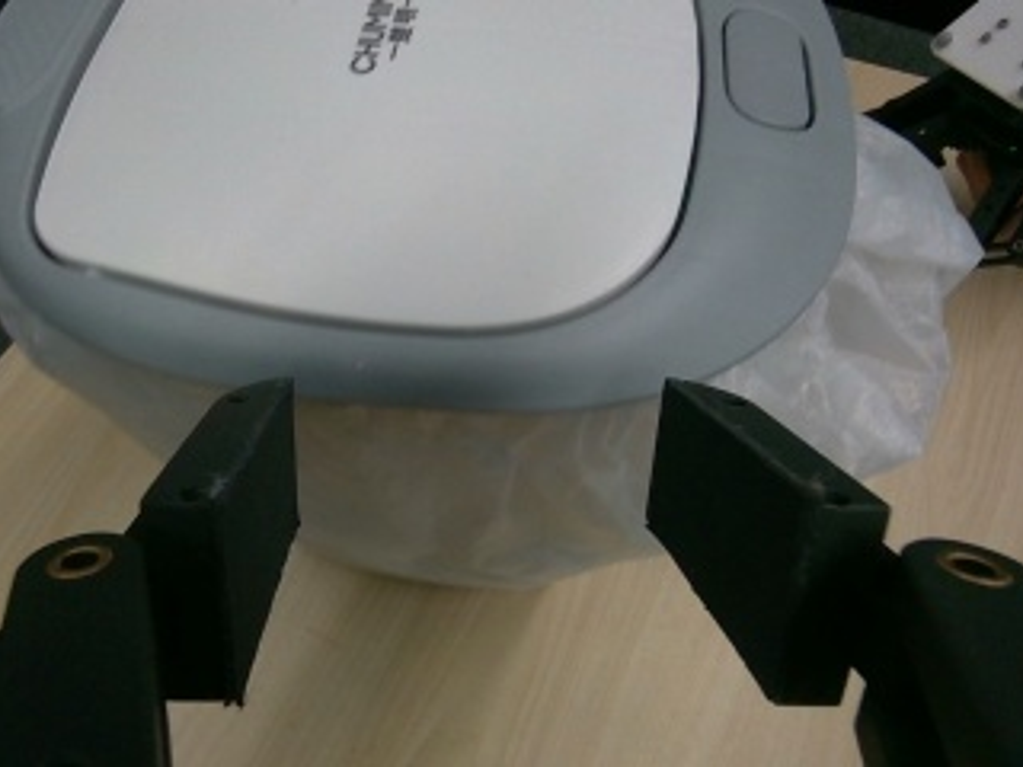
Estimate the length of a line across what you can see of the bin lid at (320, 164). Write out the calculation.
True size ~ 14.4 cm
Edge pixels: (49, 164), (688, 164)
Apparent size = 688 - 49 = 639 px
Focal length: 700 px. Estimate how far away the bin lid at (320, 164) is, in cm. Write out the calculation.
Depth = focal length * true size / apparent size = 700 * 14.4 / 639 = 15.8 cm
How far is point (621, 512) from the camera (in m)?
0.175
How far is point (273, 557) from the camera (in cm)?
8.9
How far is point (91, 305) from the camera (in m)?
0.145
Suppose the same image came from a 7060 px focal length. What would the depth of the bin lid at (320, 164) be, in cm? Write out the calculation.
Depth = focal length * true size / apparent size = 7060 * 14.4 / 639 = 159.1 cm
